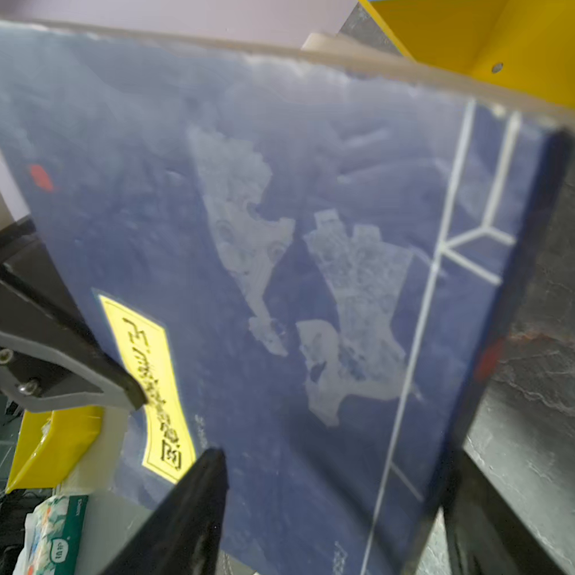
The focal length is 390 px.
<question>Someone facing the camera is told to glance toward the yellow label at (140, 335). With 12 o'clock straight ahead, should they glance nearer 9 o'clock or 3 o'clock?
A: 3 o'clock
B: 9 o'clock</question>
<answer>A</answer>
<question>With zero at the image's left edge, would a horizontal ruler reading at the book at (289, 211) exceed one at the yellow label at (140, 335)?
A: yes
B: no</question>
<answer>A</answer>
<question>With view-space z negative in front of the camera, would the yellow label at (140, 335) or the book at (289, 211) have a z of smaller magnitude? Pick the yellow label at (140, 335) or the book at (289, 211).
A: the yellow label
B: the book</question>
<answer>B</answer>
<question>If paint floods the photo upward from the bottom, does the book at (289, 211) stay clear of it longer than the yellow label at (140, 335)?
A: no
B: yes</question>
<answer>B</answer>
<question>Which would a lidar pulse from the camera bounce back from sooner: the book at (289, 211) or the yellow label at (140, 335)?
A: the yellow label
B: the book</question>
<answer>B</answer>
